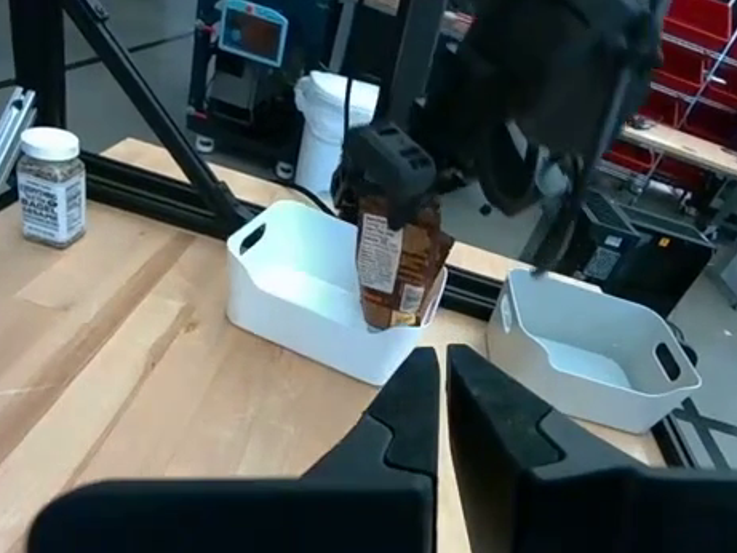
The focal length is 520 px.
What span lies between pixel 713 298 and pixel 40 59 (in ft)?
12.13

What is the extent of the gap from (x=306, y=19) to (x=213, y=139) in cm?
76.7

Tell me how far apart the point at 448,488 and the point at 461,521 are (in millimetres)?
29

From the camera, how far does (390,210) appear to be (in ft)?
1.30

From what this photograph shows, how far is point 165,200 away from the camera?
60.8cm

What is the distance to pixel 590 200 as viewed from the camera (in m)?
2.30

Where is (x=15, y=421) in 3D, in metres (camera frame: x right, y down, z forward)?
(-0.242, 0.099, 0.359)

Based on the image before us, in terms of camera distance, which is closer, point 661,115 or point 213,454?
point 213,454

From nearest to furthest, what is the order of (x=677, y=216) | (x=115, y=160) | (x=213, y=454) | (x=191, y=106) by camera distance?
(x=213, y=454)
(x=115, y=160)
(x=191, y=106)
(x=677, y=216)

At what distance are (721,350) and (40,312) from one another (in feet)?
10.27

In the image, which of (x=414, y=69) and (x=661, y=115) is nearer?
(x=414, y=69)

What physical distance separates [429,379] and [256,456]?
1.103 ft

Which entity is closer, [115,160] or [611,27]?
[611,27]

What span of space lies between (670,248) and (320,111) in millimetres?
1642

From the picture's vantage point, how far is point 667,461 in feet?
1.65

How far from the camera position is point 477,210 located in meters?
3.30

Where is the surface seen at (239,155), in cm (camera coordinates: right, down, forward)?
(-67.3, -62.9, 272.5)

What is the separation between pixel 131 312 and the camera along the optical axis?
47.5 cm

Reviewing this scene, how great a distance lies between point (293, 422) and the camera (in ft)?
1.39

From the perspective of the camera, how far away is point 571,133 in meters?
0.27

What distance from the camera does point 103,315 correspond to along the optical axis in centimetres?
46.1

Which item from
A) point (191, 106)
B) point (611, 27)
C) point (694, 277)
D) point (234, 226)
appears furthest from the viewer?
point (191, 106)

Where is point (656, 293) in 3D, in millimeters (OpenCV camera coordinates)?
(1330, 77, 2336)
